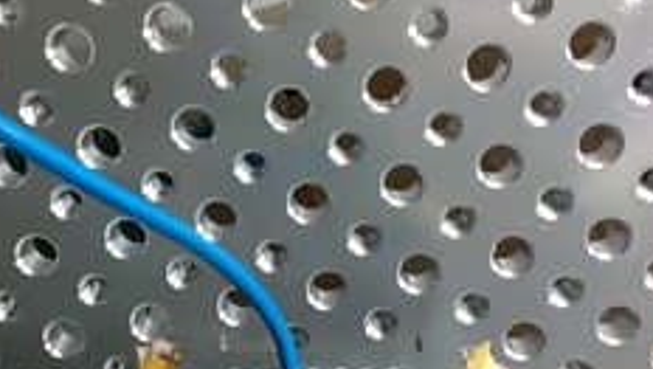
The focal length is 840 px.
- what depth is point (240, 29) at
I need it in centimeters. Roughly is fine. Format: JSON
- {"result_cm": 17}
- Tell me how far into the scene point (192, 283) sits, measured from the camera. I need it in centimeters. Roughly is fine. Format: JSON
- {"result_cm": 18}
- Measure how far point (240, 29) and point (77, 325) are from each other. I need it in centimeters. Roughly is fine. Format: JSON
- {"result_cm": 8}
